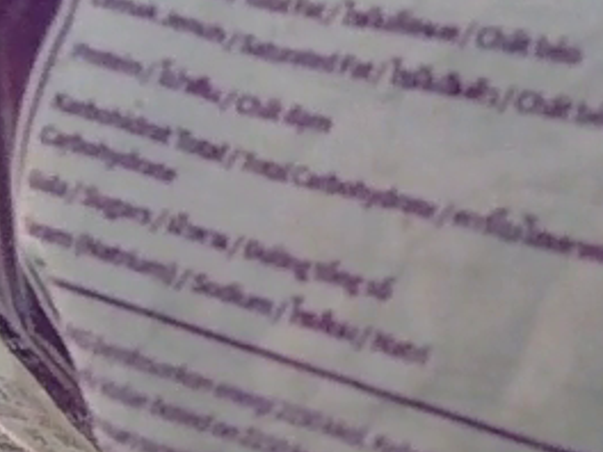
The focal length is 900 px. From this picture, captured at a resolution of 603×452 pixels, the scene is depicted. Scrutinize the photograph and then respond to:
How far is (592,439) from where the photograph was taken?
44 mm

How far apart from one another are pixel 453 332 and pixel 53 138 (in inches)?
1.06

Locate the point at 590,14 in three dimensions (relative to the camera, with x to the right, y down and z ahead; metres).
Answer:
(0.014, -0.010, 0.046)

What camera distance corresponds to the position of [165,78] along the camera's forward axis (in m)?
0.054

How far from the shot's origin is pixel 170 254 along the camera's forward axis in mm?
53

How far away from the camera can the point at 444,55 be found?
0.158ft

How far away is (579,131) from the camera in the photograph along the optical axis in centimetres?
4.5

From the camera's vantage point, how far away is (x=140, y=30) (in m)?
0.054

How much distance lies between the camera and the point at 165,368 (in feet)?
0.172

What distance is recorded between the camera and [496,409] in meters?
0.045

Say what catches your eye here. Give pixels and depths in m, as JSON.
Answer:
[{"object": "purple snack", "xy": [478, 263], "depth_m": 0.046}]

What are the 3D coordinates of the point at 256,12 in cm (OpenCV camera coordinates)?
(-0.2, -1.2, 5.2)
